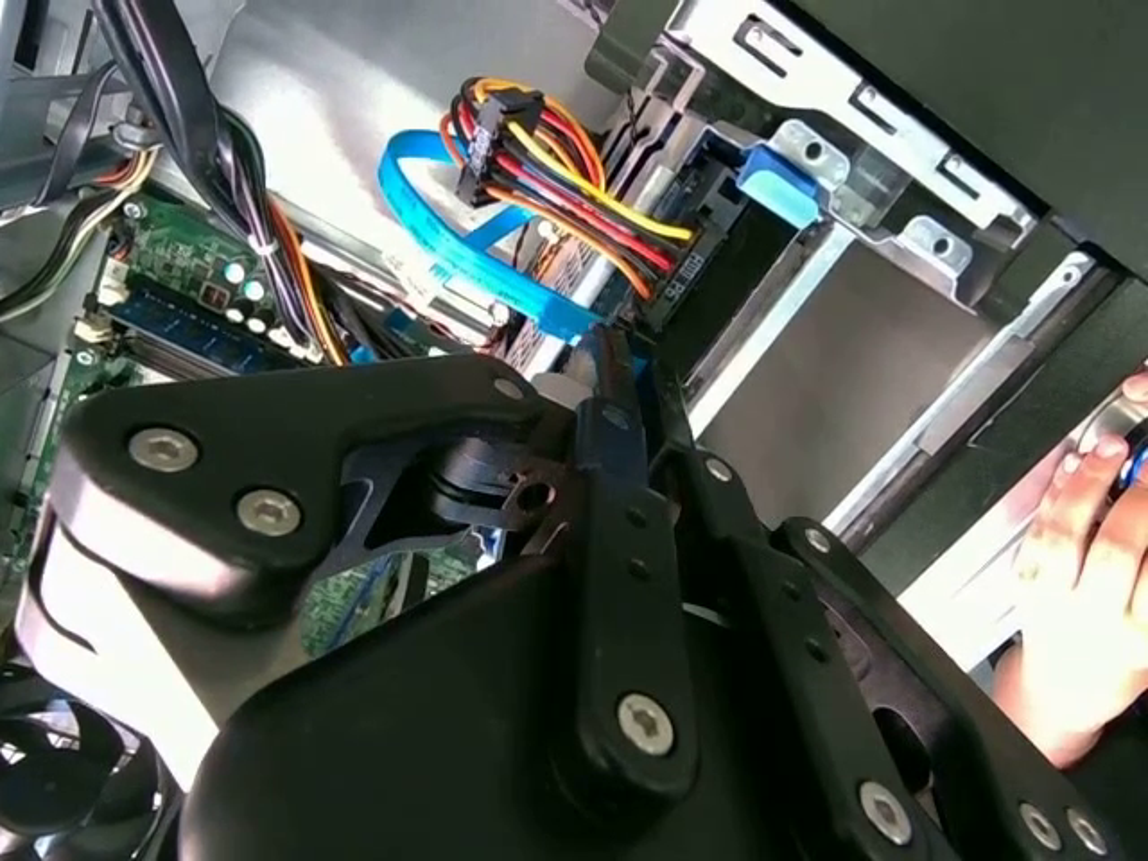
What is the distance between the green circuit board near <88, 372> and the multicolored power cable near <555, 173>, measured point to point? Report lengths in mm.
265
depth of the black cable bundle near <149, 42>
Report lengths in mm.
156
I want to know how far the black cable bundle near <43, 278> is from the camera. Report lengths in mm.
281
